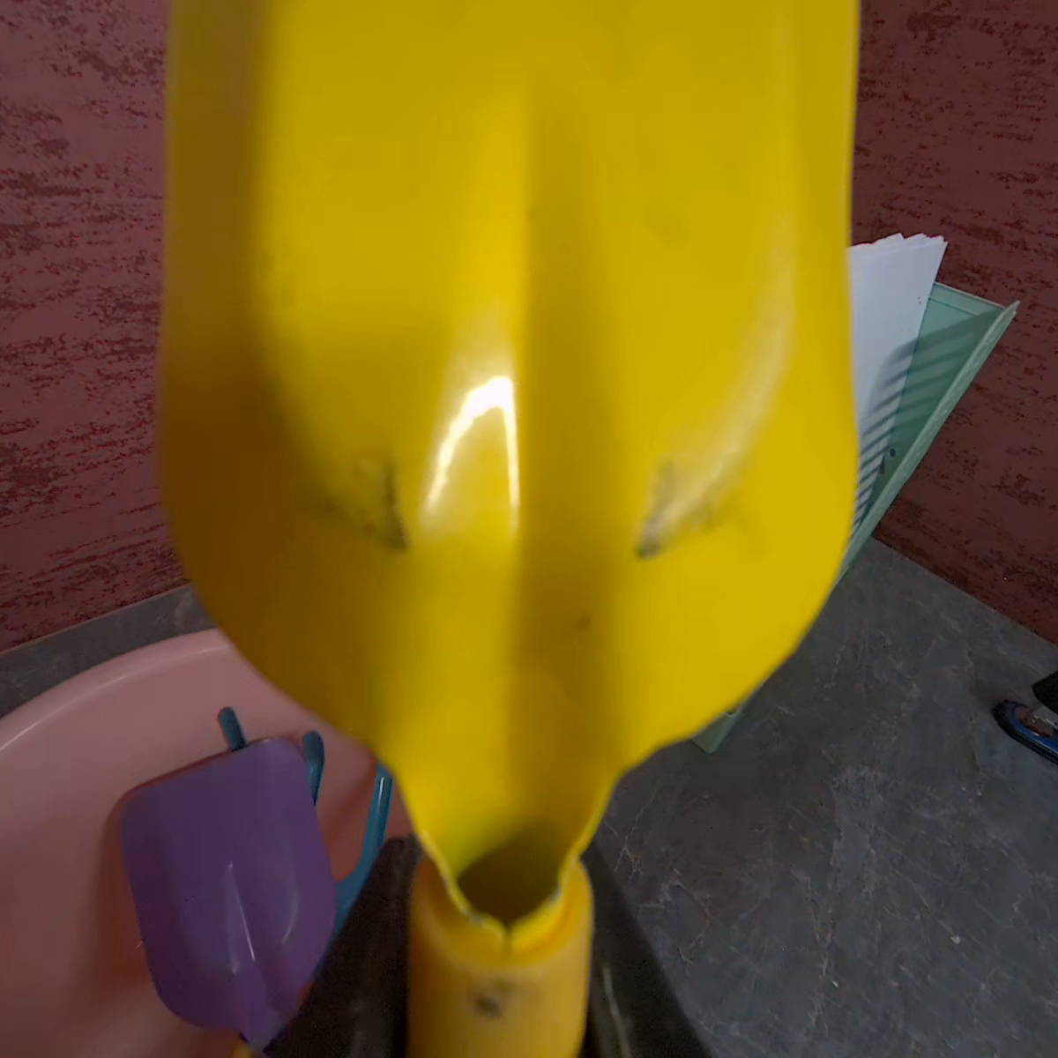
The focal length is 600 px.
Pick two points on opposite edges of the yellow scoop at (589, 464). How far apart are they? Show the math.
Physical span ~ 7.7 cm
Opposite edges: (159, 464), (856, 465)
Apparent span = sqrt((856 - 159)**2 + (465 - 464)**2) = 697 px
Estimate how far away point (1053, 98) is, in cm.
51.6
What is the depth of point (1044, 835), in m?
0.434
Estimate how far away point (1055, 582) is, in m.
0.607
